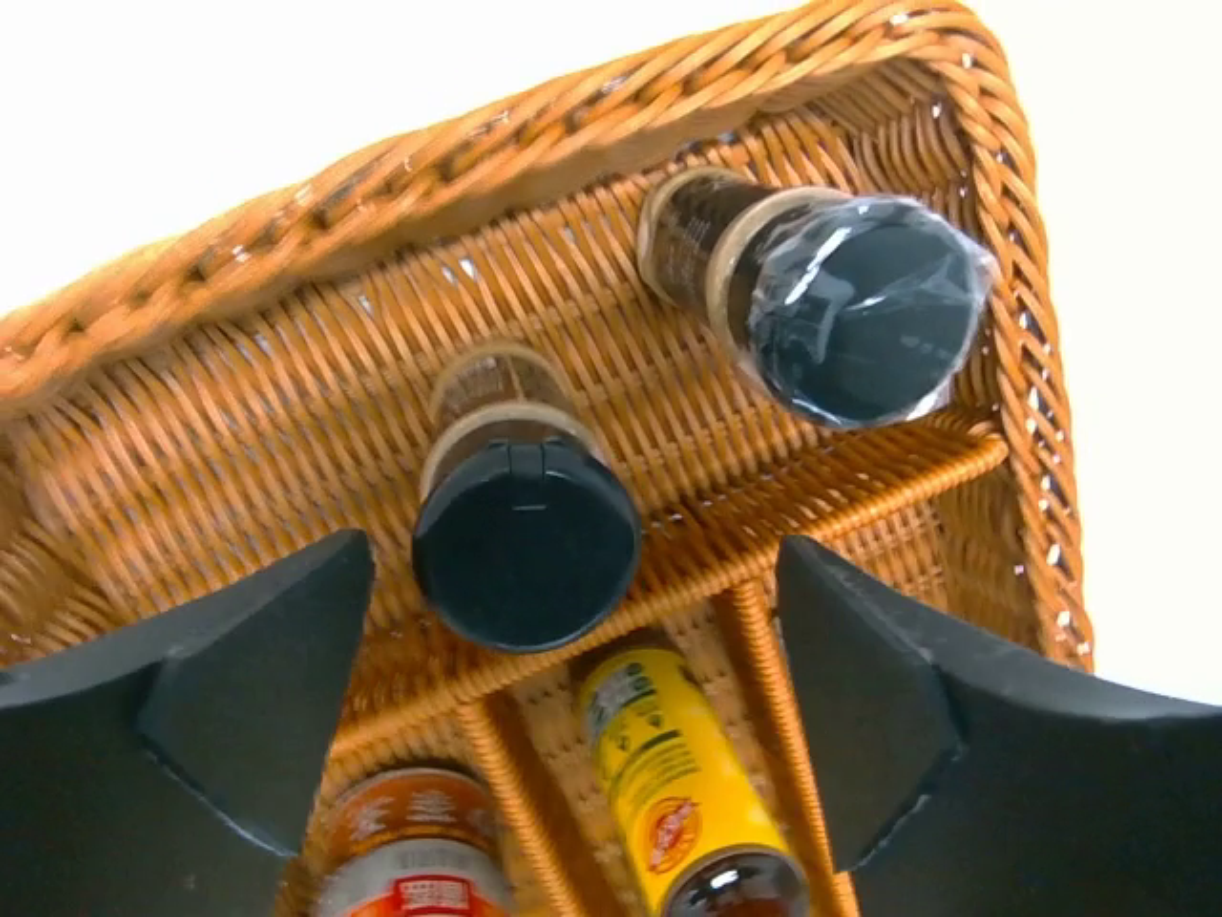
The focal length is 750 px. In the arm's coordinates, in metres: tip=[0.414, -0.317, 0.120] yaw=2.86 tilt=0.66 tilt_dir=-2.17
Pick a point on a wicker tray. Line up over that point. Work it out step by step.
Wicker tray: at (478, 144)
Where the gripper would land: (569, 549)
Gap right in the image ~ -0.013 m
Gap up in the image ~ 0.080 m
Image right, in the arm's axes = (cos(yaw), sin(yaw)) = (cos(2.86), sin(2.86)) = (-0.961, 0.278)
Image up, in the arm's axes = (-sin(yaw), cos(yaw)) = (-0.278, -0.961)
Move = gap right * image right + gap up * image up = -0.013 * (-0.961, 0.278) + 0.080 * (-0.278, -0.961) = (-0.010, -0.080) m
Target = tip + move = (0.414, -0.317) + (-0.010, -0.080) = (0.404, -0.397) m
Length of the move = sqrt((-0.010)**2 + (-0.080)**2) = 0.081 m
Already lined up (within 0.02 m)? 0.081 >= 0.02, so no
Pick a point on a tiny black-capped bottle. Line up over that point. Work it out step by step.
Tiny black-capped bottle: at (526, 545)
Where the gripper would land: (569, 549)
Gap right in the image ~ -0.011 m
Gap up in the image ~ 0.008 m
Image right, in the arm's axes = (cos(yaw), sin(yaw)) = (cos(2.86), sin(2.86)) = (-0.961, 0.278)
Image up, in the arm's axes = (-sin(yaw), cos(yaw)) = (-0.278, -0.961)
Move = gap right * image right + gap up * image up = -0.011 * (-0.961, 0.278) + 0.008 * (-0.278, -0.961) = (0.008, -0.011) m
Target = tip + move = (0.414, -0.317) + (0.008, -0.011) = (0.422, -0.328) m
Length of the move = sqrt(0.008**2 + (-0.011)**2) = 0.014 m
Already lined up (within 0.02 m)? 0.014 < 0.02, so yes
